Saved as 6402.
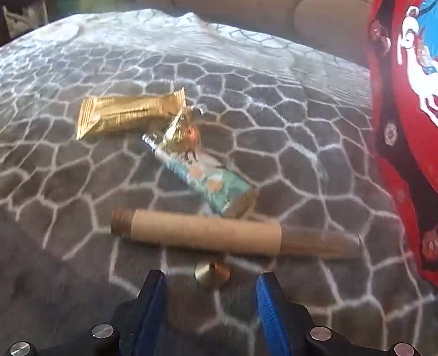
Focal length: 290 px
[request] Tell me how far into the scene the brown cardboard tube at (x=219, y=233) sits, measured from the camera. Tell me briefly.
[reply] Estimated at 131 millimeters.
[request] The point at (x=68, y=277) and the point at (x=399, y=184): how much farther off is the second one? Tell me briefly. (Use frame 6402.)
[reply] Looks like 42 millimeters.
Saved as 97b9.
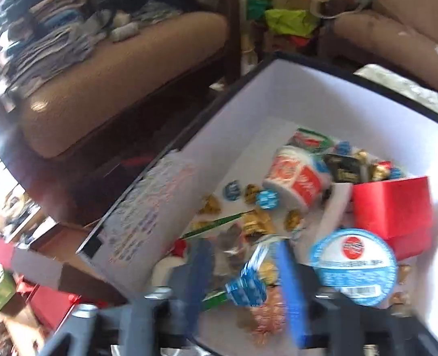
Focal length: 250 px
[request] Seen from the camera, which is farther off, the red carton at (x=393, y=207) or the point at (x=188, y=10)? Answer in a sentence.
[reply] That's the point at (x=188, y=10).
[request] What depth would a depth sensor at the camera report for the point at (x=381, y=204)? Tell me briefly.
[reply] Roughly 195 millimeters.
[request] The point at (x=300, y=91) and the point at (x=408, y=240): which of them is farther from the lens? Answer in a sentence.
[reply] The point at (x=300, y=91) is deeper.
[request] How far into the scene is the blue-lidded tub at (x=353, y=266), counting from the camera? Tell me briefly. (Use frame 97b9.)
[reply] Around 174 millimeters.
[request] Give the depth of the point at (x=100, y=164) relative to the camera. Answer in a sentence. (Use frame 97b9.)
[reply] The camera is 642 millimeters from the point at (x=100, y=164).
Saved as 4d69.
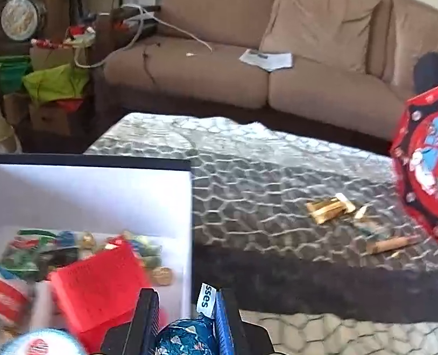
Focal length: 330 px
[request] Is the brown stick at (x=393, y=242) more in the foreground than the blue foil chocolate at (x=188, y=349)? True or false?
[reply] false
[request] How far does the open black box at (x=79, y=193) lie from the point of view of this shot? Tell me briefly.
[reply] 369 millimeters.
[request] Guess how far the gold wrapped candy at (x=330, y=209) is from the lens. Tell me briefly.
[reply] 498 millimeters from the camera.
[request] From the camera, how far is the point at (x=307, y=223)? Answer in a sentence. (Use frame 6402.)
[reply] Its depth is about 151 millimeters.
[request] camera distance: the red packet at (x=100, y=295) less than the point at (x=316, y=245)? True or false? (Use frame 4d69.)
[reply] true
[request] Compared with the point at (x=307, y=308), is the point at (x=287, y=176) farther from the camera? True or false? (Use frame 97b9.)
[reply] true
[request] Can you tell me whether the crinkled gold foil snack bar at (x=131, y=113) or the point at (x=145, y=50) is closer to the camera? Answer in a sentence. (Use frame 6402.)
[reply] The crinkled gold foil snack bar at (x=131, y=113) is closest.
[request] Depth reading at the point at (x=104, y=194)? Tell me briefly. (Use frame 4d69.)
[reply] Approximately 371 millimeters.
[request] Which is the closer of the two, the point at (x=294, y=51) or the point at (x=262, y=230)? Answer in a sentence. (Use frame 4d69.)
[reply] It's the point at (x=262, y=230).
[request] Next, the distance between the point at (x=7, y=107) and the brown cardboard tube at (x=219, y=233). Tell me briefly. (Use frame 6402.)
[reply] About 252 millimeters, straight-line.
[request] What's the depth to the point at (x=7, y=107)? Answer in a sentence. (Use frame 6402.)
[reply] It's about 225 millimeters away.
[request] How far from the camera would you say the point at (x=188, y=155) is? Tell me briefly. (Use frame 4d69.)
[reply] 600 millimeters or so.
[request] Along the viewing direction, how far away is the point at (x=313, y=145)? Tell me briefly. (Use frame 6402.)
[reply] Somewhere near 199 millimeters.
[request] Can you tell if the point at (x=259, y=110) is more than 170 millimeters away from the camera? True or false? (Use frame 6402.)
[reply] true
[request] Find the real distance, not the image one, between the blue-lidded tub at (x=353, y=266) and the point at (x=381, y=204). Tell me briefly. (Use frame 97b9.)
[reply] Roughly 67 millimeters.
